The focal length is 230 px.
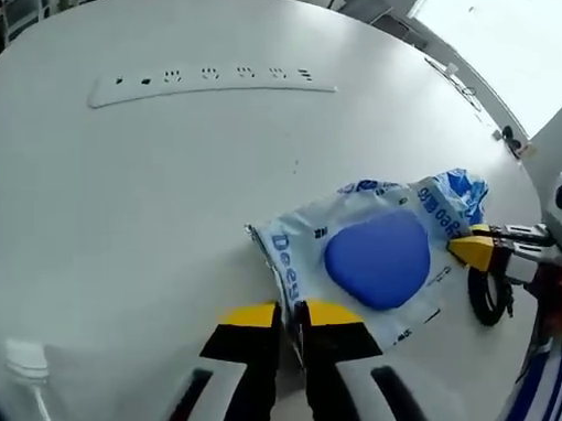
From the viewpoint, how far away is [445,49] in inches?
54.28

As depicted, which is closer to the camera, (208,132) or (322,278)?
(322,278)

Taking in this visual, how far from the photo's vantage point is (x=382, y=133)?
263mm

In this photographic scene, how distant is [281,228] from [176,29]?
35.9cm

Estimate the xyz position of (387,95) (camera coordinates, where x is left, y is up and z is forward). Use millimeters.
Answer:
(-182, 198, 335)

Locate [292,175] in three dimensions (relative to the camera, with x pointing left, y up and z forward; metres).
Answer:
(-0.009, 0.028, 0.184)

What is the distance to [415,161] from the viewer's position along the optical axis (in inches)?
10.28

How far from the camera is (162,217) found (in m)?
0.137

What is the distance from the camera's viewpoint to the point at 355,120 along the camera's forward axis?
25.5 centimetres

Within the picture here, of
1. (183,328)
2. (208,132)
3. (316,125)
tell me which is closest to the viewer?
(183,328)

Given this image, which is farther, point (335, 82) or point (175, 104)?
point (335, 82)

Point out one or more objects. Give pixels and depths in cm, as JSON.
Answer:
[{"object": "wipes pack", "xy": [375, 261], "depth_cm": 15.6}]

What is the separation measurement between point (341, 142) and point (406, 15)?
2679 millimetres

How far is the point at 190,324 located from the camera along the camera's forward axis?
11.4 centimetres

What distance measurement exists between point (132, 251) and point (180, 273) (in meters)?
0.034

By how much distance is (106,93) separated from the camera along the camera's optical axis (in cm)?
16.4

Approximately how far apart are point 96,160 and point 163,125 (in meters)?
0.065

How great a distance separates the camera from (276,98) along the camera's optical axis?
8.92 inches
